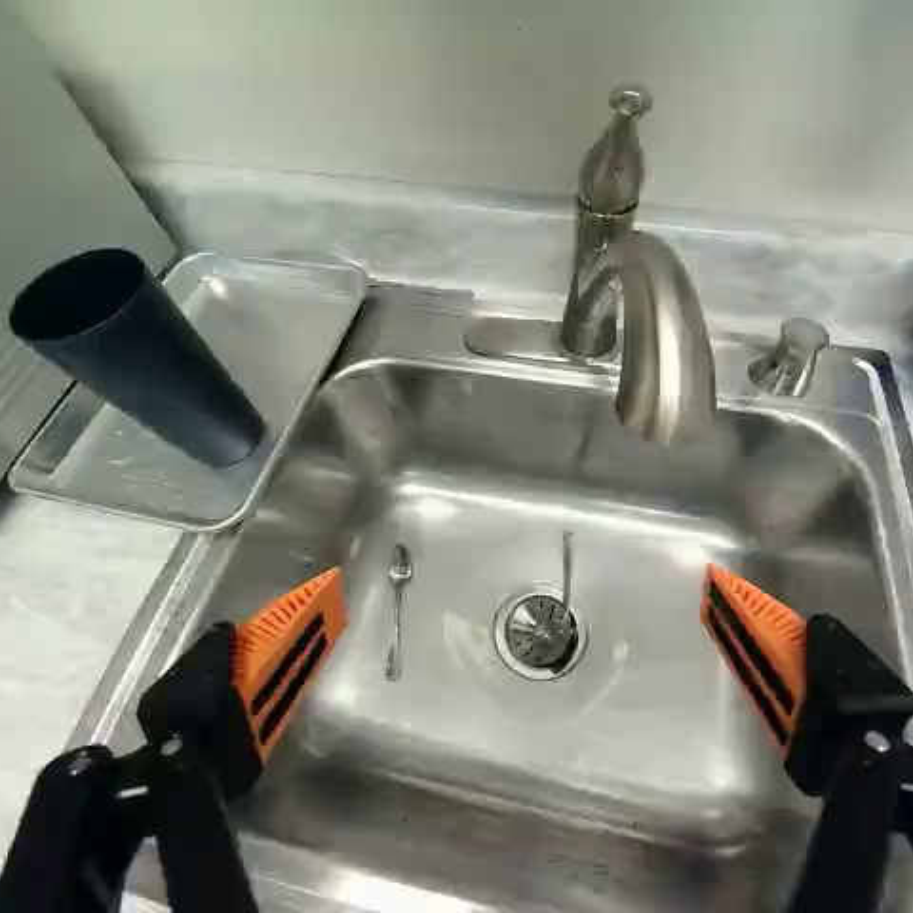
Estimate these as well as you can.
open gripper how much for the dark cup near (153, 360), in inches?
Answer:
Just about 3.3 in.
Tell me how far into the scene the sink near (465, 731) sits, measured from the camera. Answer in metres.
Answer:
Approximately 0.508 m.
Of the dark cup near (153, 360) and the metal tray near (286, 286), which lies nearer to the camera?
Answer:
the dark cup
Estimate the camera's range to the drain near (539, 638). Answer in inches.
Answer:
The drain near (539, 638) sits about 21.8 in away.
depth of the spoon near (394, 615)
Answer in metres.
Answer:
0.560 m, roughly.
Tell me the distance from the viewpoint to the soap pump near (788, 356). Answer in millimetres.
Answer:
I'd say 419 mm.
